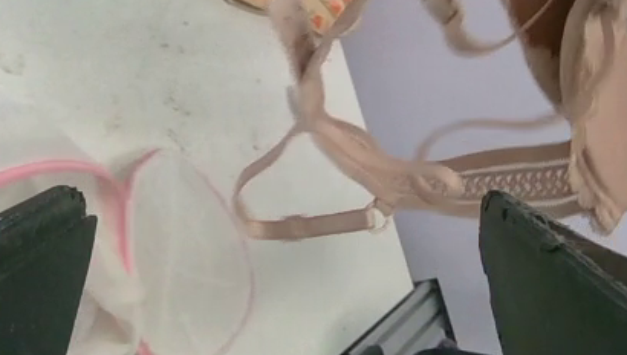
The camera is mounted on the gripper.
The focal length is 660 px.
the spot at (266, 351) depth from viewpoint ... 57 centimetres
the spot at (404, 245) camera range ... 91 centimetres
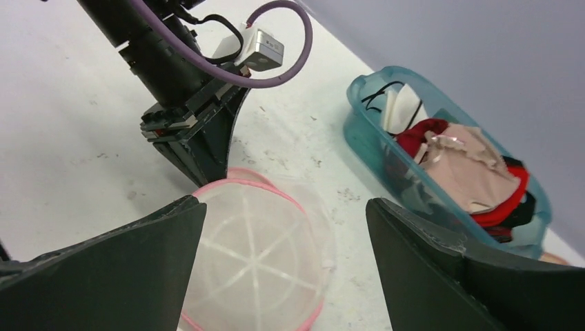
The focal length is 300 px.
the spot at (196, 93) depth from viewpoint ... 25 centimetres
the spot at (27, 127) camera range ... 32 centimetres
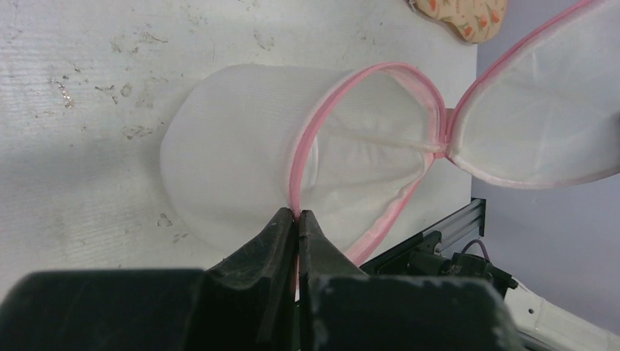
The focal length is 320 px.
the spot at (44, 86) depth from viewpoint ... 21 centimetres
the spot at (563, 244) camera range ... 63 centimetres
